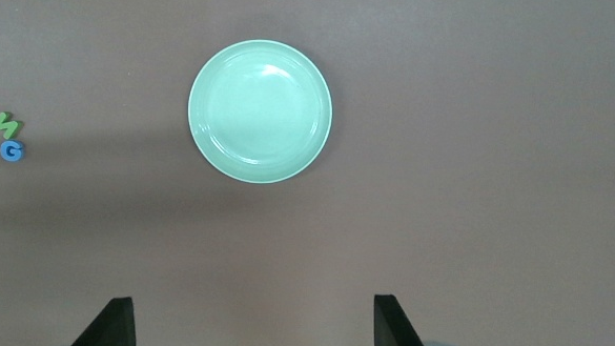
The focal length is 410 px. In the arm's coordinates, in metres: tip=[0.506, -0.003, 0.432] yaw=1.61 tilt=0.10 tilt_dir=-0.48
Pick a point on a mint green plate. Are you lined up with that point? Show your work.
Mint green plate: at (261, 105)
Where the gripper would land: (284, 136)
Error right in the image ≈ -0.032 m
Error up in the image ≈ 0.045 m
Image right, in the arm's axes = (cos(yaw), sin(yaw)) = (cos(1.61), sin(1.61)) = (-0.039, 0.999)
Image up, in the arm's axes = (-sin(yaw), cos(yaw)) = (-0.999, -0.039)
Move = error right × image right + error up × image up = -0.032 × (-0.039, 0.999) + 0.045 × (-0.999, -0.039) = (-0.044, -0.034) m
Goal = tip + move = (0.506, -0.003) + (-0.044, -0.034) = (0.462, -0.037) m
Length of the move = √((-0.044)² + (-0.034)²) = 0.056 m
Lined up (within 0.02 m)? 0.056 ≥ 0.02, so no
